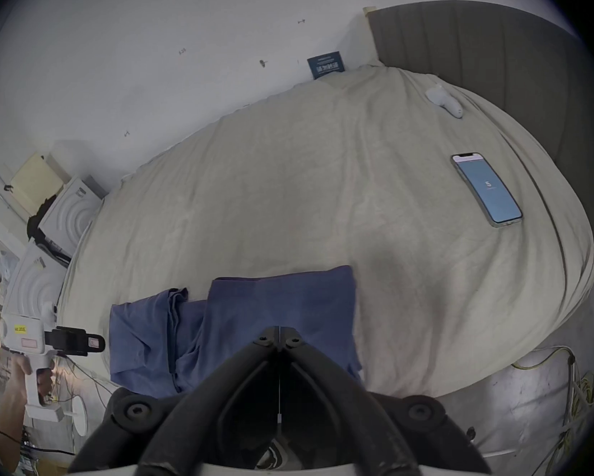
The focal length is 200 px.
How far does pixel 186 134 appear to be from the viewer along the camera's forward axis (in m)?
1.022

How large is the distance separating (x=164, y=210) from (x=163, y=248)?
0.152 meters

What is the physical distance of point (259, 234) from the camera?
30.5 centimetres

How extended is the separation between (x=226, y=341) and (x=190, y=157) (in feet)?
2.222

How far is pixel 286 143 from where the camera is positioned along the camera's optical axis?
437mm

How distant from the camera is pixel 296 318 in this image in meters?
0.205

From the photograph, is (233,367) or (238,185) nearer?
(233,367)

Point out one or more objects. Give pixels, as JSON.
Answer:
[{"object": "phone", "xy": [486, 190]}]

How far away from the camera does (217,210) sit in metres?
0.375

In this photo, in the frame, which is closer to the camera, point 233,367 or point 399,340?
point 233,367

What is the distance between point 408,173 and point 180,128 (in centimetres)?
124.9

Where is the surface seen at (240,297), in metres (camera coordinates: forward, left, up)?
(0.232, 0.068, -0.072)

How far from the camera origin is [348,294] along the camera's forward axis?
0.209m

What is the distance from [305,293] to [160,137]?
1.348 metres

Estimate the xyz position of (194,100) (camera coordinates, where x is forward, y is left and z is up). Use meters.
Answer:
(0.877, 0.549, 0.772)

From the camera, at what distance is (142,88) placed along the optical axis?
722mm

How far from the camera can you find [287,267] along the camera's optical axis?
25.8 cm

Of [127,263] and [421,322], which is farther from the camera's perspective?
[127,263]
